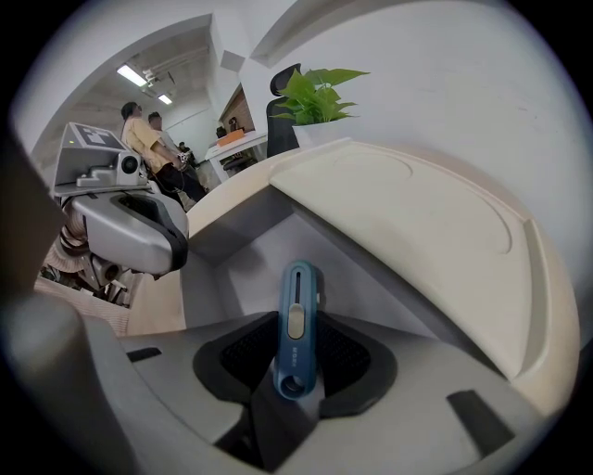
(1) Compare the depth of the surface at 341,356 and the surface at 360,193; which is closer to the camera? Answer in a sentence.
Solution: I'd say the surface at 341,356.
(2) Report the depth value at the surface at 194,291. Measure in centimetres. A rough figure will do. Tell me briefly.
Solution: About 11 centimeters from the camera.
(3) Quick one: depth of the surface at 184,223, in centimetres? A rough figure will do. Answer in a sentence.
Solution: The camera is 9 centimeters from the surface at 184,223.
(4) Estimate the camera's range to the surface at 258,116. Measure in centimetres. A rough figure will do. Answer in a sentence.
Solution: I'd estimate 120 centimeters.
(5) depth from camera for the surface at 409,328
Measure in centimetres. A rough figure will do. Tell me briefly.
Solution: About 8 centimeters.
